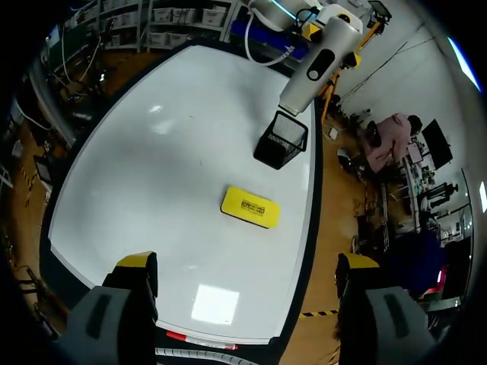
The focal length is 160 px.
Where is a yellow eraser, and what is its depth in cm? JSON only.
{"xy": [247, 207], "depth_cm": 29.4}
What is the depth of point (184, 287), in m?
0.227
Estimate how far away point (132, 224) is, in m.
0.232
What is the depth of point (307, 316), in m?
0.978
